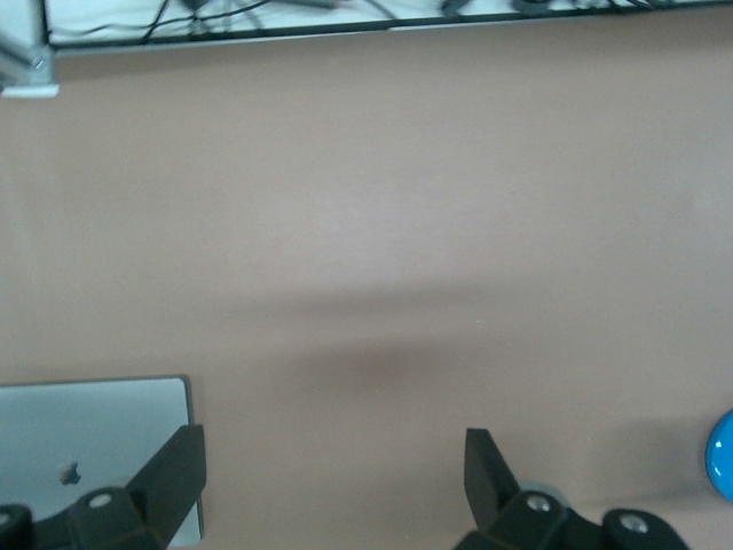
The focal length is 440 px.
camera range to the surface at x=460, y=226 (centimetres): 53.0
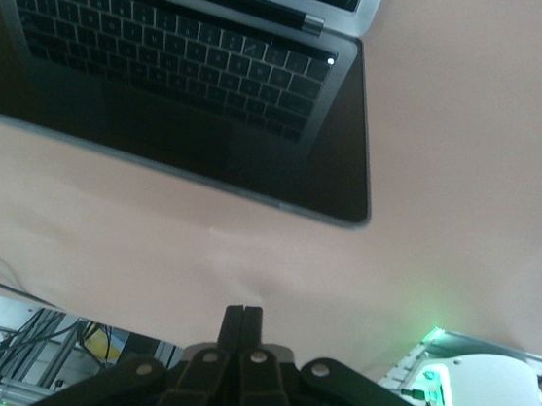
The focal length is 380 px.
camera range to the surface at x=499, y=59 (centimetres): 28.6
